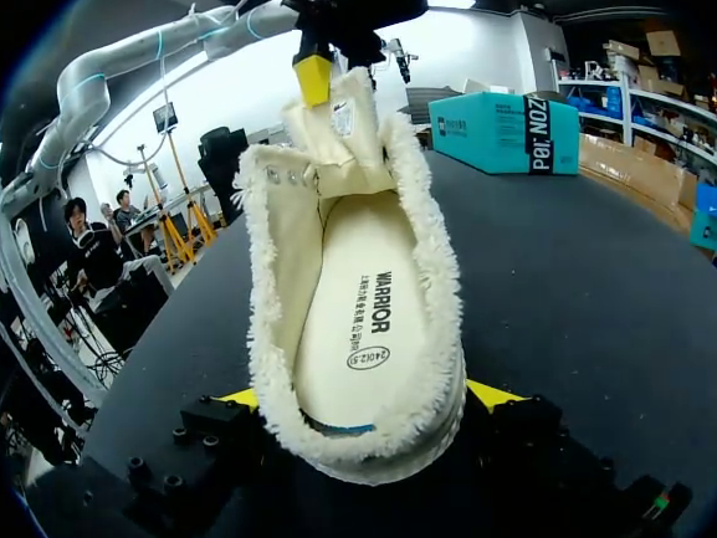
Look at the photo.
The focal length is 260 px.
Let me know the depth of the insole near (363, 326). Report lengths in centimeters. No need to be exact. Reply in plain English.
Along the camera's viewing axis, the insole near (363, 326) is 11 centimeters out.
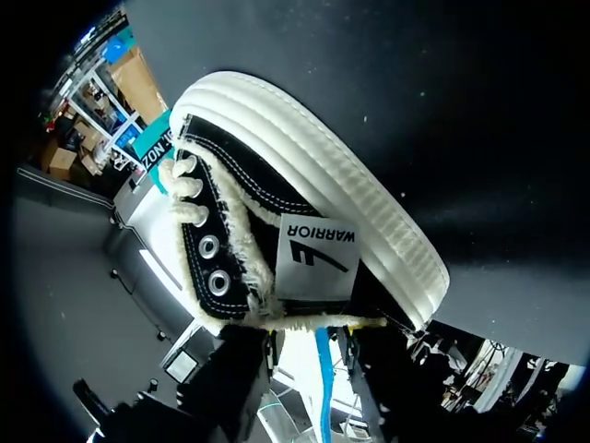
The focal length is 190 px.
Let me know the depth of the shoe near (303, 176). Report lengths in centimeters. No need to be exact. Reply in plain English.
Along the camera's viewing axis, the shoe near (303, 176) is 8 centimeters out.
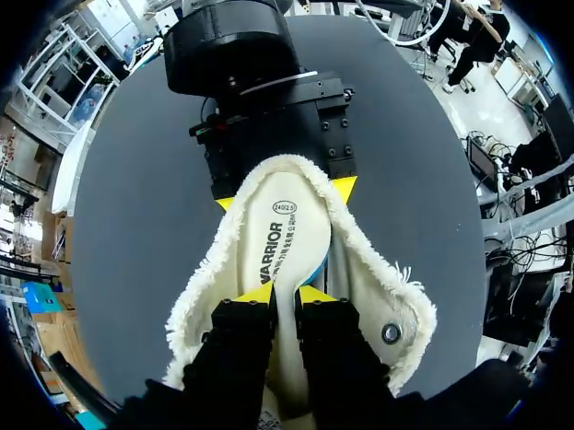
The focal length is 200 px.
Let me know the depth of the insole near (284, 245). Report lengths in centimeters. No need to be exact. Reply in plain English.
Along the camera's viewing axis, the insole near (284, 245) is 11 centimeters out.
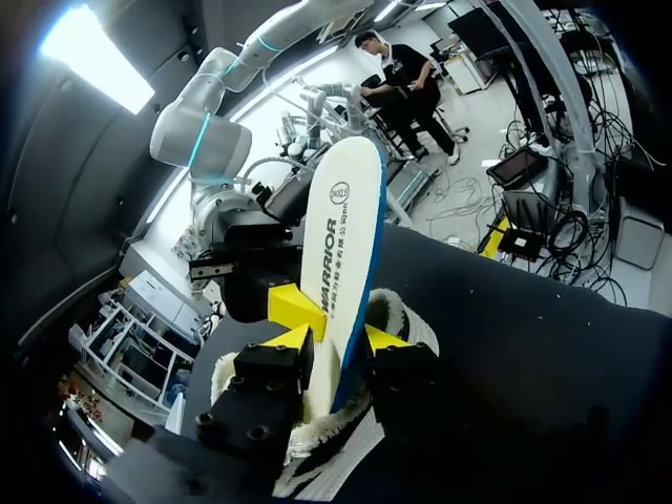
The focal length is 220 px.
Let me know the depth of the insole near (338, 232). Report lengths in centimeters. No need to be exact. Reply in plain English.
Along the camera's viewing axis, the insole near (338, 232) is 11 centimeters out.
